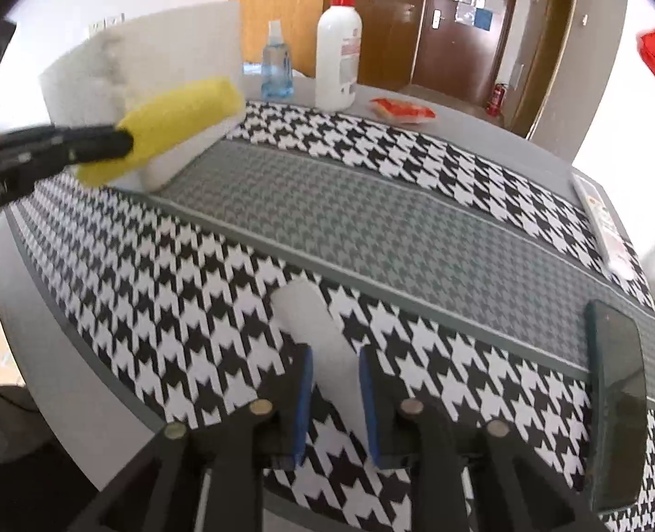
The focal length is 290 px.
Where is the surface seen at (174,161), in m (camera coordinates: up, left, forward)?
(0.094, 0.136, 0.216)

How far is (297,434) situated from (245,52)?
1.75 metres

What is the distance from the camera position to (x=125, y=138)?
0.365 ft

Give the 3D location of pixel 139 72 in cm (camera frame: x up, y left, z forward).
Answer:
(14.2, 13.7, 13.8)

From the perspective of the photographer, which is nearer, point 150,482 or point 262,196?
point 150,482

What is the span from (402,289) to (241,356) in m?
0.09

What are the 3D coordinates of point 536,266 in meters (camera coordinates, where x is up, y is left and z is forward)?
(0.001, -0.154, 0.171)

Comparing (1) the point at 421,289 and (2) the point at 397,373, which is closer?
(2) the point at 397,373

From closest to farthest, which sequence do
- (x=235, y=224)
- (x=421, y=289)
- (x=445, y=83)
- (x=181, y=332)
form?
(x=181, y=332) → (x=421, y=289) → (x=235, y=224) → (x=445, y=83)

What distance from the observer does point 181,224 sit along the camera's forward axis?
7.19 inches

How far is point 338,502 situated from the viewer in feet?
0.28

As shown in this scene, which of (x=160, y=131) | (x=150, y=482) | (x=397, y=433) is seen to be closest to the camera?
(x=150, y=482)

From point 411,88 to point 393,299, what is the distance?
359.3 centimetres

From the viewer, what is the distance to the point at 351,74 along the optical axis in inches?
11.47

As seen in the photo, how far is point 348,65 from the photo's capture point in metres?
0.28

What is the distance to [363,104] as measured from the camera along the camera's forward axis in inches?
13.35

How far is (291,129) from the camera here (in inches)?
10.96

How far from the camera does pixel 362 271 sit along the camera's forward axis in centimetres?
16.2

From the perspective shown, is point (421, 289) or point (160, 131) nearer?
point (160, 131)

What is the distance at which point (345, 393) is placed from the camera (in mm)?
118

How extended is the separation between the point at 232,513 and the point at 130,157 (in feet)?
0.52

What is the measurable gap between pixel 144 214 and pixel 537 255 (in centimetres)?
30.9

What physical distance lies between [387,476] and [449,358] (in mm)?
65
